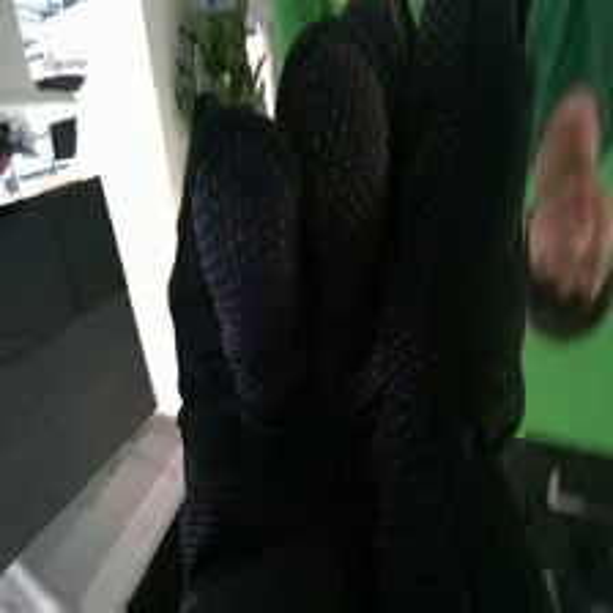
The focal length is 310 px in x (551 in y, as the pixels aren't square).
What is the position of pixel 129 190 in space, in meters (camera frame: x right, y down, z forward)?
(-1.547, -0.554, 2.648)

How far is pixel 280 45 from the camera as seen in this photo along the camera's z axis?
132.7 cm

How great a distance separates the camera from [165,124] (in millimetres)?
2542

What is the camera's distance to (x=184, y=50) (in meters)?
2.498

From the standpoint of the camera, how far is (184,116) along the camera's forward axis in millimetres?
2619

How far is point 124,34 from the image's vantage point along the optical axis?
2.383 m

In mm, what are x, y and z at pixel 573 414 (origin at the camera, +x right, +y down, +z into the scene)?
(977, 230, 1135)

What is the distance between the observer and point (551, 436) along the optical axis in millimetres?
1175

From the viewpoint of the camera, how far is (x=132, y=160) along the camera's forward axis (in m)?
2.587

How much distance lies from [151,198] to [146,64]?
0.597m

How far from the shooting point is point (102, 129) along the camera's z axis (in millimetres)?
2570

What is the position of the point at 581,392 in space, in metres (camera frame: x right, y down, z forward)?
(0.986, 0.180, 1.111)

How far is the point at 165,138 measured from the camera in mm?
2551
